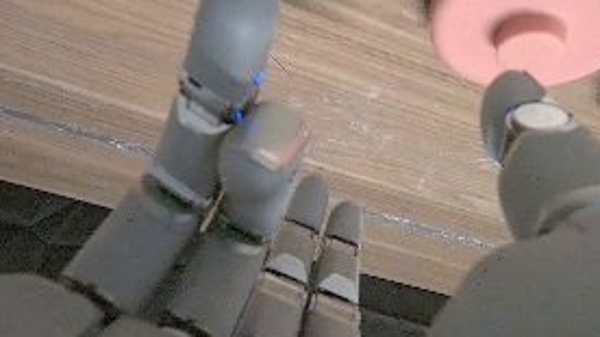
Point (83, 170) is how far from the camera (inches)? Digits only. 21.1
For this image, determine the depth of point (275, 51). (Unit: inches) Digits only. 11.2
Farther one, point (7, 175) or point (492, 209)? point (7, 175)
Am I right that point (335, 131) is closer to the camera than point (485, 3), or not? No.
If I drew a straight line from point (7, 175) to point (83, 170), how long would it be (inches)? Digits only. 5.8
